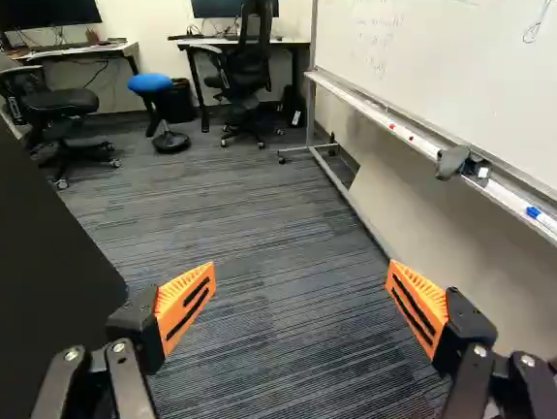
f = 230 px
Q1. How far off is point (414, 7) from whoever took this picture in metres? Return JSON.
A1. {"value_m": 0.707}

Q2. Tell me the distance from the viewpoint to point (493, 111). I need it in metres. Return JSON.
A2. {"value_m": 0.531}

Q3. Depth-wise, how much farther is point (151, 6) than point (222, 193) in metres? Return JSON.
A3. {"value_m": 0.582}

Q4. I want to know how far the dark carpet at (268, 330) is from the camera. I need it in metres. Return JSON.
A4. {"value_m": 0.935}

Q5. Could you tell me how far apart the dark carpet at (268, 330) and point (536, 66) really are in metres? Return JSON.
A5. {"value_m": 1.107}

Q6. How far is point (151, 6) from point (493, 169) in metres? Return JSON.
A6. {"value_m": 3.059}

